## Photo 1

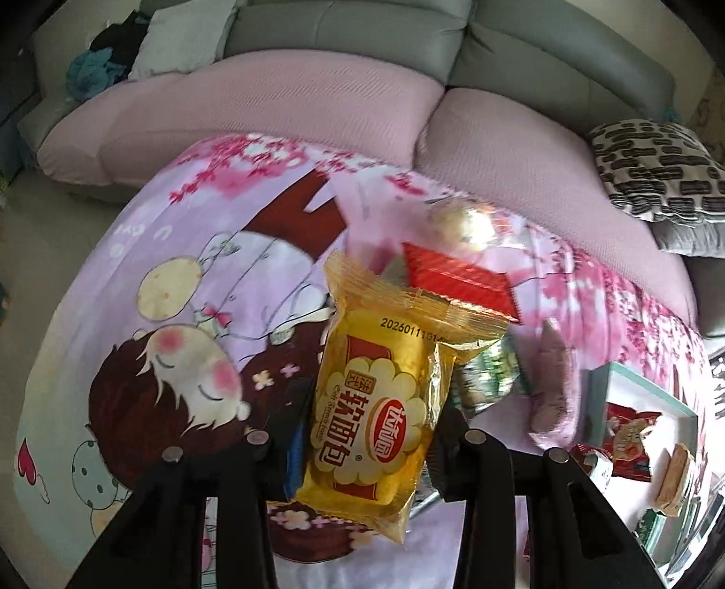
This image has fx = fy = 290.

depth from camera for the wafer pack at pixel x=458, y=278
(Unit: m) Looks like 0.225 m.
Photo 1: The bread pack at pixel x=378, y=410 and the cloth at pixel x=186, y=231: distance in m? I'd say 0.251 m.
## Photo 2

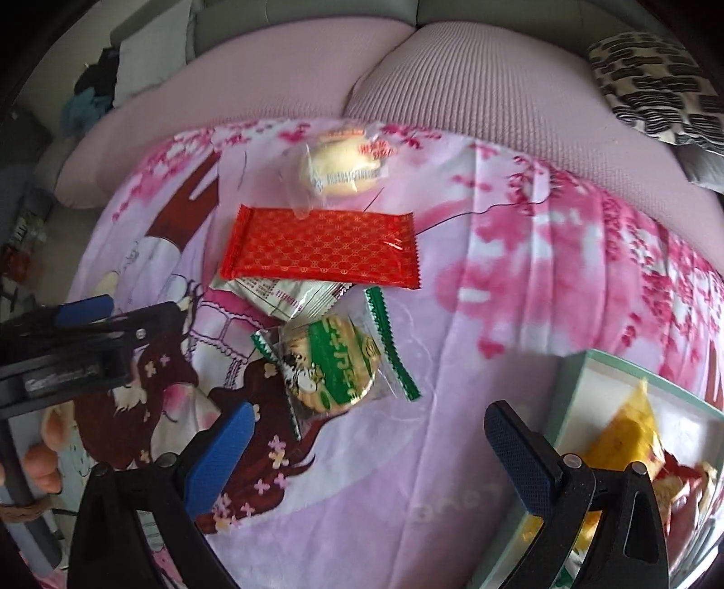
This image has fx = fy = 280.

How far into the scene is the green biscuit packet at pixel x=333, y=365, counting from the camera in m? 0.140 m, roughly.
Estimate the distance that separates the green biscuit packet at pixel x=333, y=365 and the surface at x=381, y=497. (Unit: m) Close to 0.084 m.
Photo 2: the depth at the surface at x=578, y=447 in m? Its depth is about 0.126 m.
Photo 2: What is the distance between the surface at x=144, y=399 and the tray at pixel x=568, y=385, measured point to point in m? It comes to 0.305 m.
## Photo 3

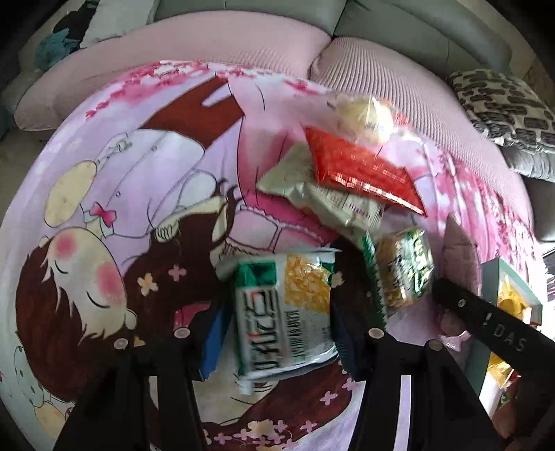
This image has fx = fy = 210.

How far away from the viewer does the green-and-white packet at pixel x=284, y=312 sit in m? 0.096 m.
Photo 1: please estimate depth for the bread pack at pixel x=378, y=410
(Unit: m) Looks like 0.080 m.
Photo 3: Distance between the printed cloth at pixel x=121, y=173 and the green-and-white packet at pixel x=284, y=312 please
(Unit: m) Somewhere around 0.148 m.
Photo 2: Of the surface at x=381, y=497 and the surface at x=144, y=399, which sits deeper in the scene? That would be the surface at x=144, y=399.
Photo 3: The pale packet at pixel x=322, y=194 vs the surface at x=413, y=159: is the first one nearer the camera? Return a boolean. True
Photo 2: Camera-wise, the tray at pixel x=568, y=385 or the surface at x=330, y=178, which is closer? The tray at pixel x=568, y=385 is in front.
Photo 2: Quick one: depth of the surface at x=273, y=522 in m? I'd estimate 0.140 m.
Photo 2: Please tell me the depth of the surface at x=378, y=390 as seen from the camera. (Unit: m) I'd say 0.155 m.
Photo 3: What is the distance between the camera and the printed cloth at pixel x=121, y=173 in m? Estimated at 0.123 m.
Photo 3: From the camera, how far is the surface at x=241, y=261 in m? About 0.101 m.
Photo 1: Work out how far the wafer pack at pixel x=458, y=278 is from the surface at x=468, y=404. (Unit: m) 0.099 m or so.
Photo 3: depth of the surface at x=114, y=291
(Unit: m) 0.104 m or so.
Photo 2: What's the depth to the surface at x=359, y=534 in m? 0.133 m or so.
